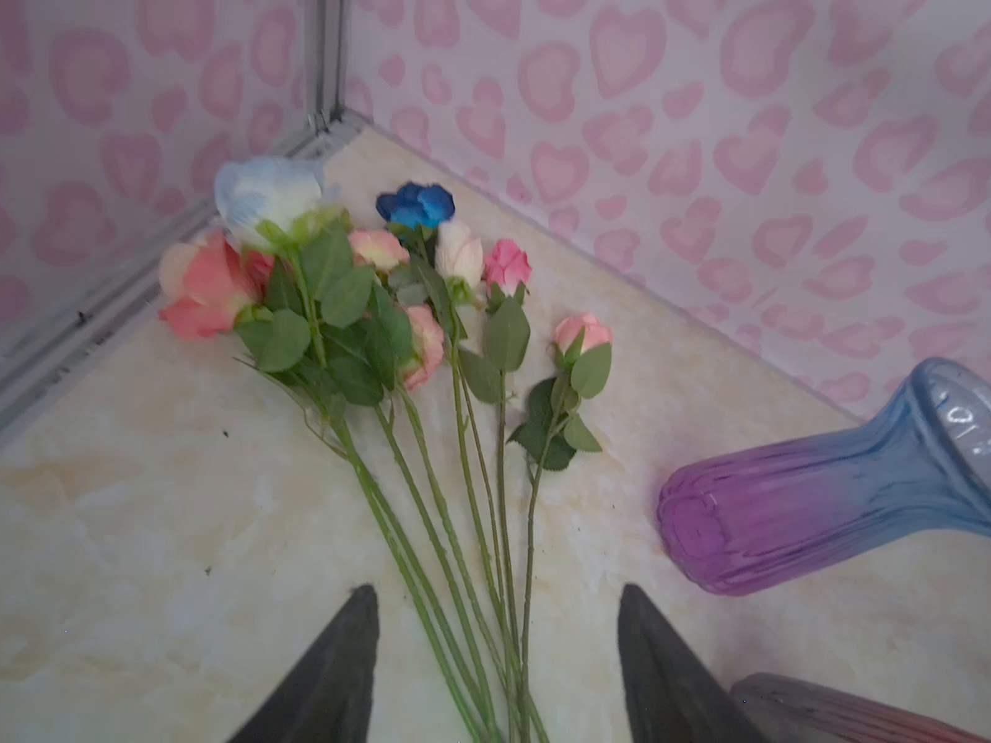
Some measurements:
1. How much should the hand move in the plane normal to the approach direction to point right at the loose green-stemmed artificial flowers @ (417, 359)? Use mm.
Left 65 mm / down 56 mm.
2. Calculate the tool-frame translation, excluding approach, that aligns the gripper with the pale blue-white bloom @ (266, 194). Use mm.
Left 158 mm / up 61 mm.
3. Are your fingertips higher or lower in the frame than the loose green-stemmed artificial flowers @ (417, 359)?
Lower.
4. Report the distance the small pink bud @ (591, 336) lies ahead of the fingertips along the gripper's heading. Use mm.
~319 mm.
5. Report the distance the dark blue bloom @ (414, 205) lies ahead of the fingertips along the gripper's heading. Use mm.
~360 mm.
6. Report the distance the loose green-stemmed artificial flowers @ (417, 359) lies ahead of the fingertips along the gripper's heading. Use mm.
~241 mm.
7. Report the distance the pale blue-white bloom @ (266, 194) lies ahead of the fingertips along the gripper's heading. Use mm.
~242 mm.
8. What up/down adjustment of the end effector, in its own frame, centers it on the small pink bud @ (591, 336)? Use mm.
Down 70 mm.
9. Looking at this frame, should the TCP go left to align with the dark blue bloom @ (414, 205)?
Yes.
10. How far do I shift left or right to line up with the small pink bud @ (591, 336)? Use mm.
Right 93 mm.
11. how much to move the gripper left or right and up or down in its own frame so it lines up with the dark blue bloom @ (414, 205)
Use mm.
Left 80 mm / up 40 mm.
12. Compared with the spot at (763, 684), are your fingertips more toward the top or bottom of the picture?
Top.
